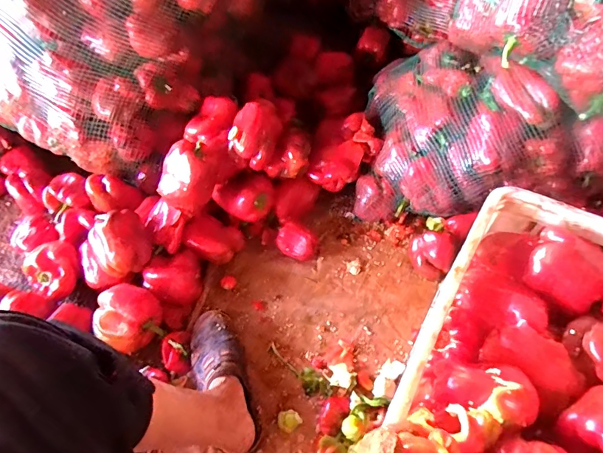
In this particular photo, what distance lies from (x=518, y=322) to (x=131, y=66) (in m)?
0.75

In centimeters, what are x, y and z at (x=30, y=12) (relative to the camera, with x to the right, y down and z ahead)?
(-46.8, -37.0, 72.4)

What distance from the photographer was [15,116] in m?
0.80

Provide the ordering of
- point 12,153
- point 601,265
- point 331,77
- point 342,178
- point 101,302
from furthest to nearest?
point 331,77 → point 12,153 → point 342,178 → point 101,302 → point 601,265

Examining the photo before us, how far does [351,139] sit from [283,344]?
1.357 ft

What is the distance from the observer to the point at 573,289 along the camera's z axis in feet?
1.68

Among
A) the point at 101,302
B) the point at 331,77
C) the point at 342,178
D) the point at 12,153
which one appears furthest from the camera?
the point at 331,77

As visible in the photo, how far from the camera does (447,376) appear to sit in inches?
18.53

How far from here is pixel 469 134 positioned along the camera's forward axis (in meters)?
0.74

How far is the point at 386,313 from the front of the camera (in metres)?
0.79

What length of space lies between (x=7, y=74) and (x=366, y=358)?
2.768ft

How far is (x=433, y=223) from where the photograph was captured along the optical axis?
2.909 ft

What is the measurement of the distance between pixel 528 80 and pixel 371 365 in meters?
0.56

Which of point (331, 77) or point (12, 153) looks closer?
point (12, 153)

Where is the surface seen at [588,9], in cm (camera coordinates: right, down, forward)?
(38.9, -29.3, 56.7)

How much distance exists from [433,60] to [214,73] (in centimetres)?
44.2

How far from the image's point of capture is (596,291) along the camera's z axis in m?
0.52

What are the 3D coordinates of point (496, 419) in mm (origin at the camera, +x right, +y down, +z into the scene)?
(196, 193, 420)

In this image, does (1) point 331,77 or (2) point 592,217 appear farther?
(1) point 331,77

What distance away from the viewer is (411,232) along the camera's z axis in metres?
0.87

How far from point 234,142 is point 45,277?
43.1 centimetres

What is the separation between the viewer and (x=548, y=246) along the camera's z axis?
0.53 metres

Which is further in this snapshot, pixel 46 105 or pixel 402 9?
pixel 402 9
